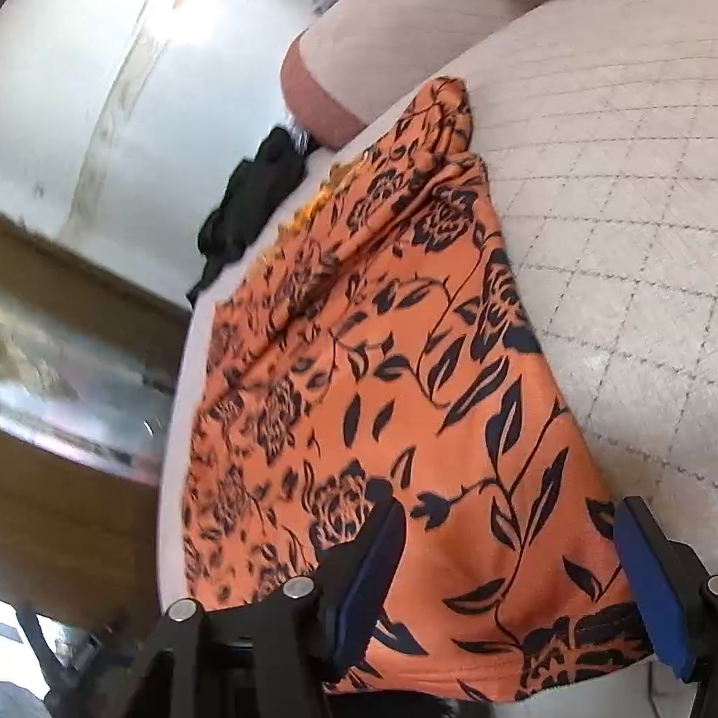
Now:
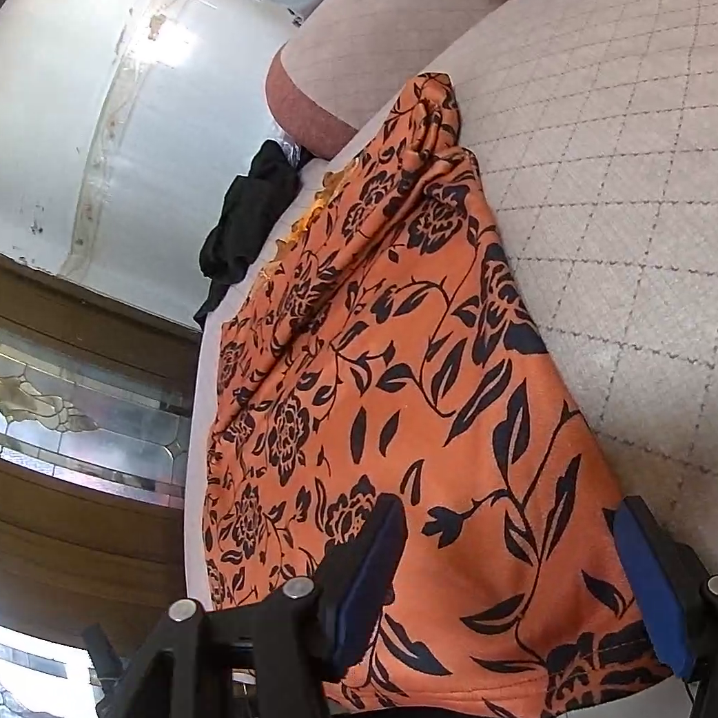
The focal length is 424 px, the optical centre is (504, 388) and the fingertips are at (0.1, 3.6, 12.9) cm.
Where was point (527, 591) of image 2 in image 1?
[509, 575]
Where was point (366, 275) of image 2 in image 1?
[369, 267]
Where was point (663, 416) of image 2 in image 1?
[646, 419]
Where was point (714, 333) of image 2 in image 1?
[697, 347]
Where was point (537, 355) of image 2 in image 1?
[533, 355]
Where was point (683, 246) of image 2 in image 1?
[676, 266]
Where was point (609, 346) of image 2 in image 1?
[600, 352]
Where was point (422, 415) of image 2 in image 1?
[416, 405]
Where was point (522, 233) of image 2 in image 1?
[526, 241]
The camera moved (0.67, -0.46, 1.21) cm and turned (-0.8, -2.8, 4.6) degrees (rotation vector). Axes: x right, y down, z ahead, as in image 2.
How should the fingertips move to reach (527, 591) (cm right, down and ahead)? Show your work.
Match in image 1: (509, 575)
Lens distortion: too large to triangulate
Depth by eye: about 14.7 cm
Right of the camera: about 0.9 cm
Down from the camera: about 7.7 cm
Offset = (right, down, depth) - fingertips = (0.9, 7.7, 14.7) - (0.1, 3.6, 12.9) = (0.8, 4.1, 1.8) cm
Is that point where the fingertips would close? no
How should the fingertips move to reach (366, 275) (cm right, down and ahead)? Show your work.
Match in image 1: (369, 267)
Lens distortion: too large to triangulate
Depth by eye: about 30.9 cm
Right of the camera: about -10.7 cm
Down from the camera: about -8.8 cm
Offset = (right, down, depth) - fingertips = (-10.7, -8.8, 30.9) - (0.1, 3.6, 12.9) = (-10.8, -12.4, 18.0) cm
Is that point where the fingertips would close? no
